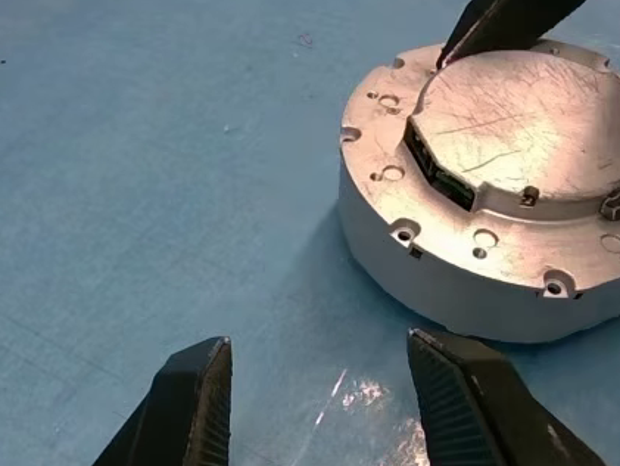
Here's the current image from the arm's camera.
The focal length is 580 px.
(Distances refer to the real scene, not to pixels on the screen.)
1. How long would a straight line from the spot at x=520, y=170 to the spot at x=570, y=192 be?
1.2cm
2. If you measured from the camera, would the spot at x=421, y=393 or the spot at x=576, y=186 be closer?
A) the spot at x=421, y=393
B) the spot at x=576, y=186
A)
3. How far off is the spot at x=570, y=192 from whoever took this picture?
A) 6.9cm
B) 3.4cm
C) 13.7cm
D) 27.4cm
C)
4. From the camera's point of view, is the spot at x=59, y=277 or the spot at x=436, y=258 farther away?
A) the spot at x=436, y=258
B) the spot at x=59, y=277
B)
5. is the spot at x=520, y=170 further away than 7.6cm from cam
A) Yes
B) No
A)
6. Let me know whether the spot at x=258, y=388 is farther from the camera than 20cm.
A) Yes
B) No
B)
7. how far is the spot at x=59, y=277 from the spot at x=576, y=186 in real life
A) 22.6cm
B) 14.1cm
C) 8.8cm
B)
